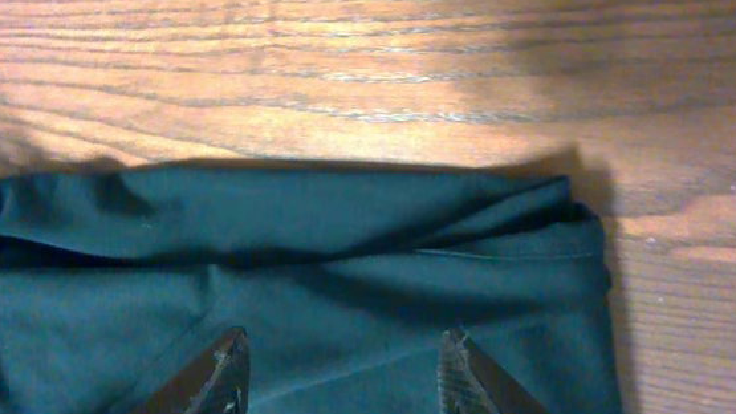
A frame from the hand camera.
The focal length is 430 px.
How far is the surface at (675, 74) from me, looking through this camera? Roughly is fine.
155 mm
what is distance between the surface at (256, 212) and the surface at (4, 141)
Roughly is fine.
182 mm
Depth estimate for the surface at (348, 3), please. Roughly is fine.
181 mm
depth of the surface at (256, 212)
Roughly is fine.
209 mm
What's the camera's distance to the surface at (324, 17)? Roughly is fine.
185 mm
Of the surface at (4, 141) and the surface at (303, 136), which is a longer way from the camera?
the surface at (4, 141)
